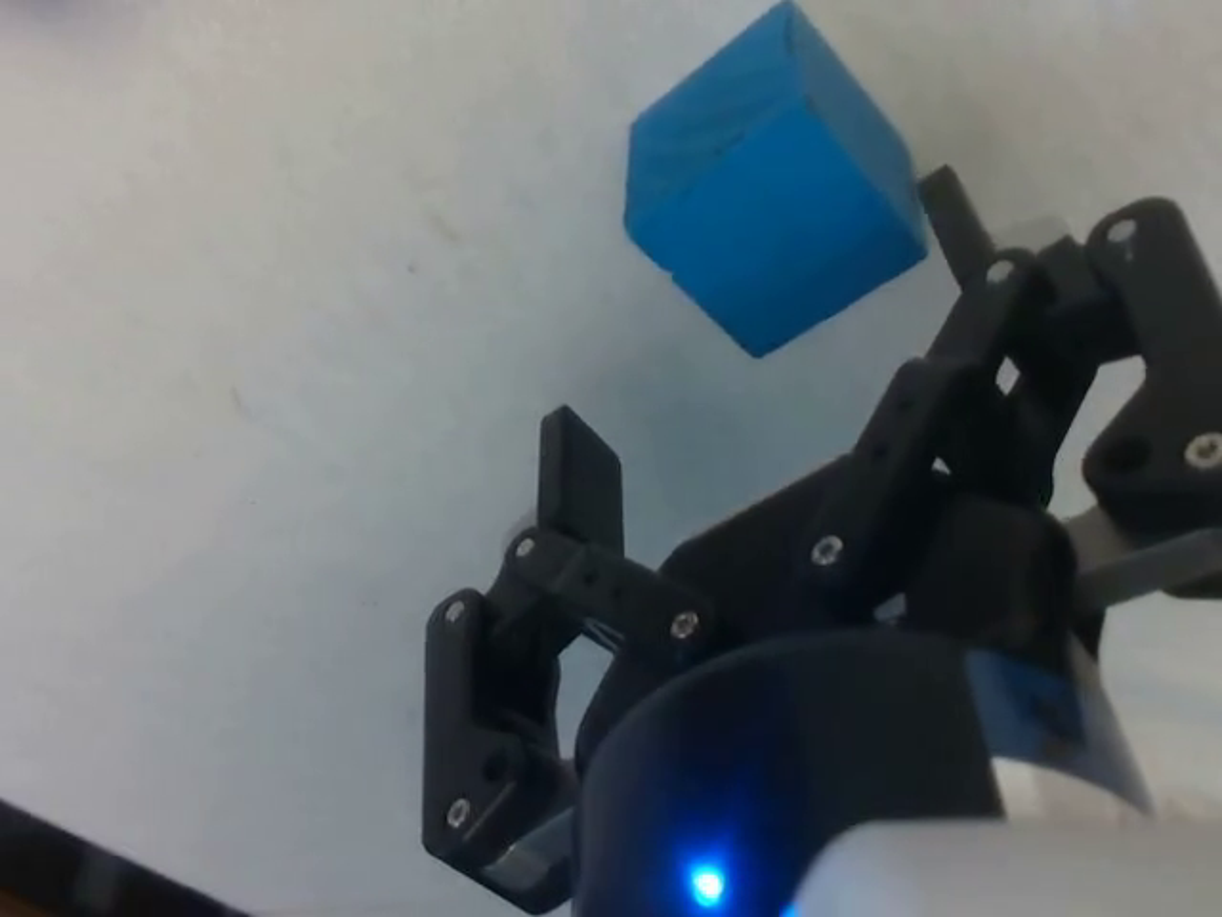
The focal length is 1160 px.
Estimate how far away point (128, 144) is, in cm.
30.6
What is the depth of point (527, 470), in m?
0.384
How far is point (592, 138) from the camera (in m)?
0.298
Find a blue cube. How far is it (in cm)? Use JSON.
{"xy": [774, 176], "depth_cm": 24.8}
